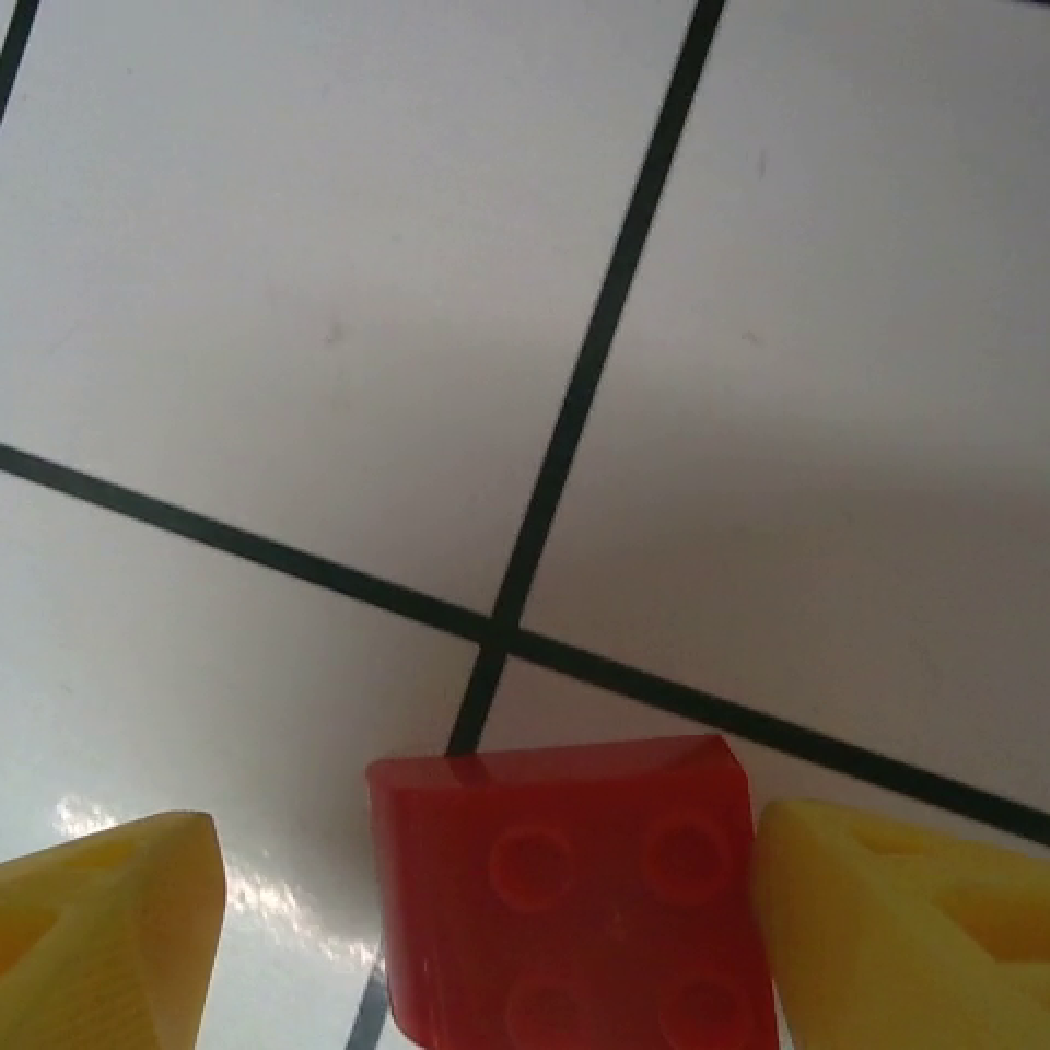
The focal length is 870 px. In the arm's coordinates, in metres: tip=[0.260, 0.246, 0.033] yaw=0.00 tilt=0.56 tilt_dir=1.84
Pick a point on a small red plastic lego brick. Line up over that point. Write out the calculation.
Small red plastic lego brick: pixel (567, 884)
Going straight down, the gripper lands at: (488, 849)
Gap right in the picture ~ 0.008 m
Gap up in the picture ~ -0.004 m
Picture right, in the arm's axes = (cos(yaw), sin(yaw)) = (cos(0.00), sin(0.00)) = (1.000, 0.000)
Picture up, in the arm's axes = (-sin(yaw), cos(yaw)) = (0.000, 1.000)
Move = gap right * picture right + gap up * picture up = 0.008 * (1.000, 0.000) + (-0.004) * (0.000, 1.000) = (0.008, -0.004) m
Goal = tip + move = (0.260, 0.246) + (0.008, -0.004) = (0.268, 0.242) m
Length of the move = sqrt(0.008**2 + (-0.004)**2) = 0.009 m
Already lined up (within 0.02 m)? 0.009 < 0.02, so yes
